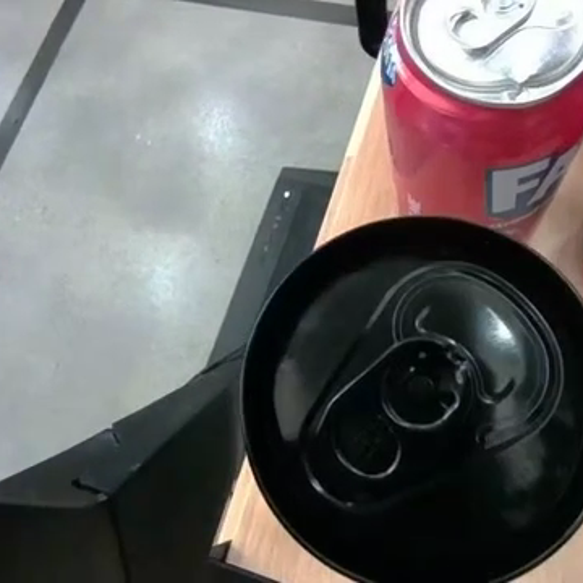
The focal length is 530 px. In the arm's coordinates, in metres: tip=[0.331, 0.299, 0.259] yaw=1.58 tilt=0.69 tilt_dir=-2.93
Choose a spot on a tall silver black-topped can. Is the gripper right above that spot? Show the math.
Tall silver black-topped can: at (425, 397)
Where the gripper would land: (409, 387)
Offset right in the image ≈ 0.004 m
Offset up in the image ≈ -0.005 m
Image right, in the arm's axes = (cos(yaw), sin(yaw)) = (cos(1.58), sin(1.58)) = (-0.009, 1.000)
Image up, in the arm's axes = (-sin(yaw), cos(yaw)) = (-1.000, -0.009)
Move = offset right · image right + offset up · image up = 0.004 · (-0.009, 1.000) + (-0.005) · (-1.000, -0.009) = (0.005, 0.004) m
New position = tip + move = (0.331, 0.299) + (0.005, 0.004) = (0.336, 0.303) m
Distance to move = √(0.005² + 0.004²) = 0.006 m
Lined up (within 0.02 m)? 0.006 < 0.02, so yes
